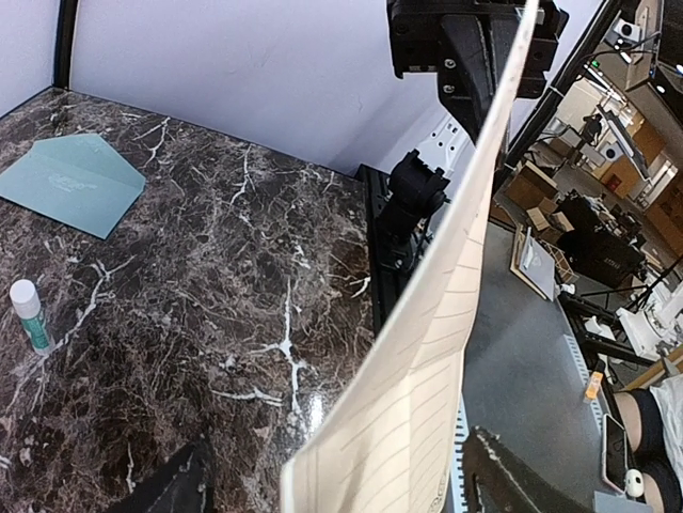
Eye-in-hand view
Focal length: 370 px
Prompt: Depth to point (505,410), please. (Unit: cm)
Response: roughly 44 centimetres

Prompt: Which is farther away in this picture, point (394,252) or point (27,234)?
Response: point (394,252)

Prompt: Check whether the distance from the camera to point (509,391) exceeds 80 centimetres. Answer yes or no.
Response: no

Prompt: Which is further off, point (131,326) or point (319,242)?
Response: point (319,242)

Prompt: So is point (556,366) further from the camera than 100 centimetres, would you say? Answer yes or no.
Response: no

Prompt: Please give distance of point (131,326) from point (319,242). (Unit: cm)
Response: roughly 30 centimetres

